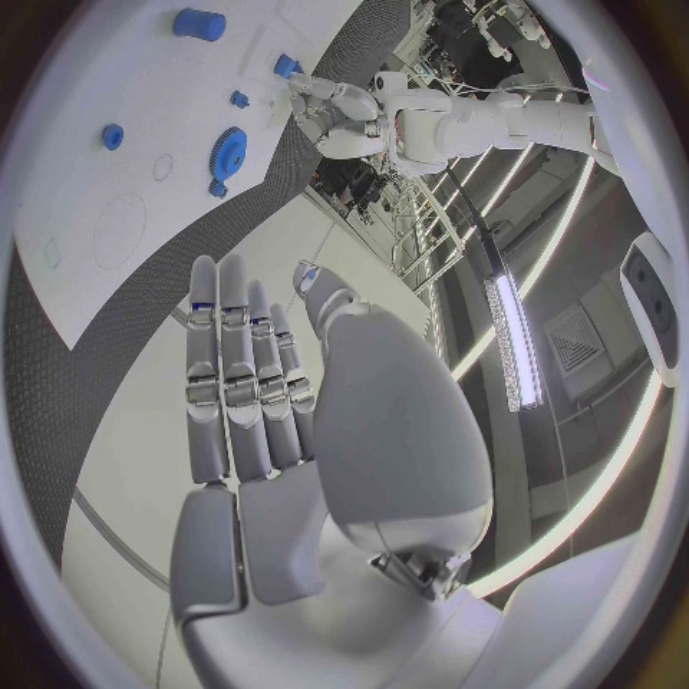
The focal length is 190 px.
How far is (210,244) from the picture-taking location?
311 millimetres

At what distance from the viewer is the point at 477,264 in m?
2.332

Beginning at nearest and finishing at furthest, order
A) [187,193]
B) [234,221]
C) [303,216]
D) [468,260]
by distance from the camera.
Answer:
[187,193] → [234,221] → [303,216] → [468,260]

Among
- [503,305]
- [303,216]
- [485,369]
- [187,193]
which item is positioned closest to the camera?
[187,193]

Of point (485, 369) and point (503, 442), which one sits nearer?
point (503, 442)

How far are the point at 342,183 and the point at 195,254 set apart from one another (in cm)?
194.8

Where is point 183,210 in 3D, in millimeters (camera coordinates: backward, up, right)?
(-179, 138, -197)

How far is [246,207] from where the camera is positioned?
36.3 centimetres

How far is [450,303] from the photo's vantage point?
2660mm

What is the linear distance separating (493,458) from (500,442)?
6.75 inches

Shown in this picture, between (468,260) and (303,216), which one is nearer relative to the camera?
(303,216)

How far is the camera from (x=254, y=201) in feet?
1.250

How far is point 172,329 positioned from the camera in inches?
39.74

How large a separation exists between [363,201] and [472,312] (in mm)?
1867

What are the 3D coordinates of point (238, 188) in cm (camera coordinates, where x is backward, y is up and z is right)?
(-27.9, 22.3, -17.6)

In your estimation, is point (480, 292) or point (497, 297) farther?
point (480, 292)

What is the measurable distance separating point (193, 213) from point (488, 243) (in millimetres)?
851

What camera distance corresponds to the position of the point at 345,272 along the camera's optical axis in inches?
51.32

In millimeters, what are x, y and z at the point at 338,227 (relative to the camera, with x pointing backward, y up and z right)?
(-1315, 681, 5)

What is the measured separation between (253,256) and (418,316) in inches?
47.66

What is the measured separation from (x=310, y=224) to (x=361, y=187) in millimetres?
873

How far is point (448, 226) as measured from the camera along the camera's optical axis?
1.178 meters

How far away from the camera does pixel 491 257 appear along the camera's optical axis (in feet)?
1.781
